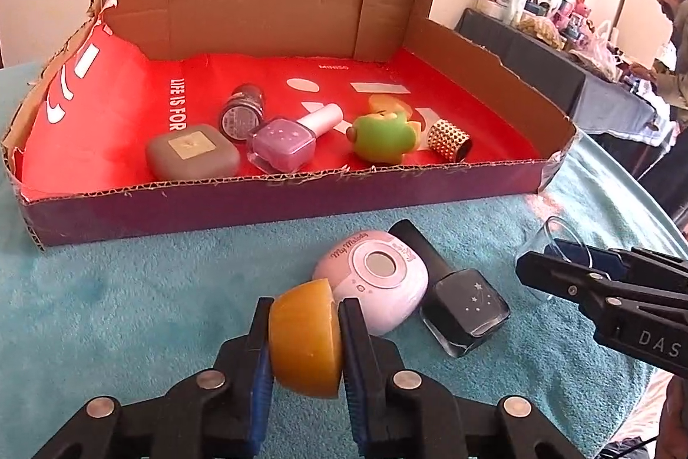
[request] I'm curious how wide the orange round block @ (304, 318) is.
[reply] 1.9 centimeters.
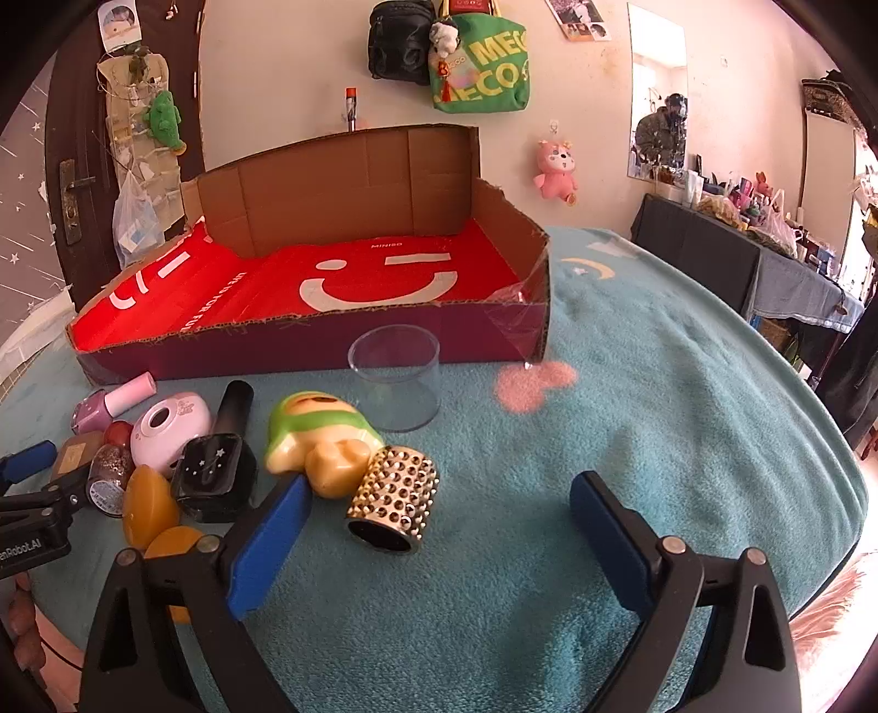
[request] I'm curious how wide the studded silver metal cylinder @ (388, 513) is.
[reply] 2.5 centimeters.
